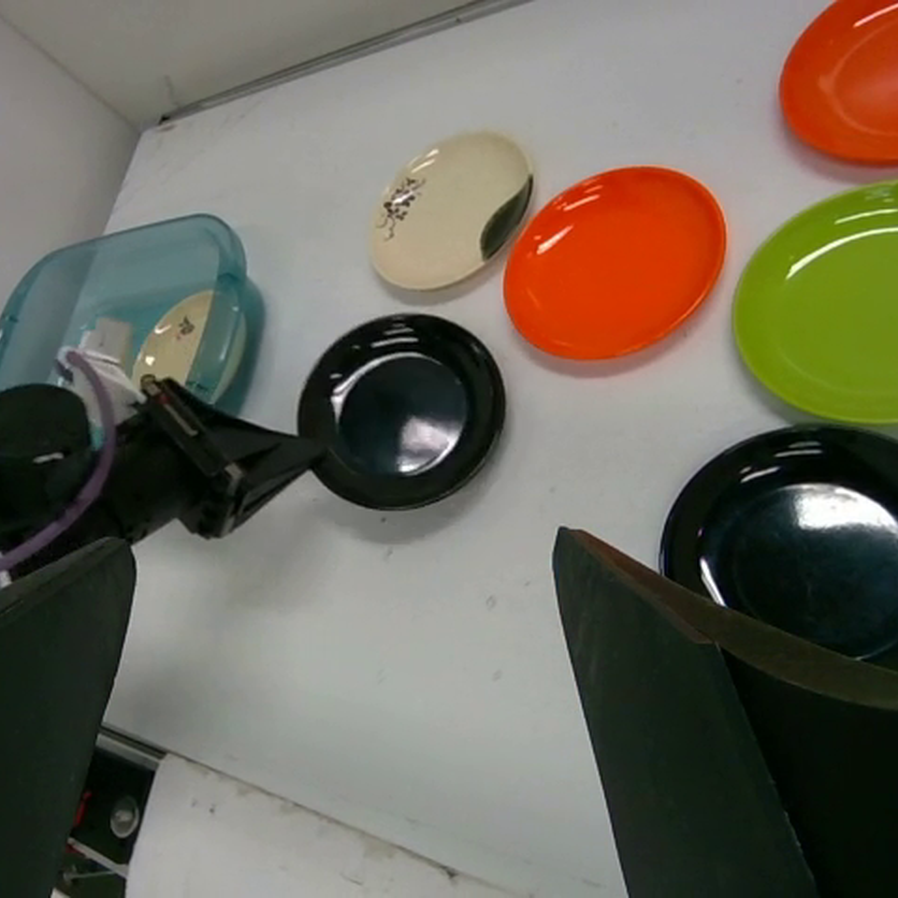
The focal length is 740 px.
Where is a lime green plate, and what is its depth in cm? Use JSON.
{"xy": [848, 300], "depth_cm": 41.7}
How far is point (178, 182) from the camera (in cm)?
88.0
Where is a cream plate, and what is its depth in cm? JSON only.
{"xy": [453, 206], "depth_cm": 61.6}
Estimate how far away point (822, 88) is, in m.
0.47
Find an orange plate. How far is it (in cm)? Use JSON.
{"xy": [616, 260], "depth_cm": 51.1}
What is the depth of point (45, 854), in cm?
10.8
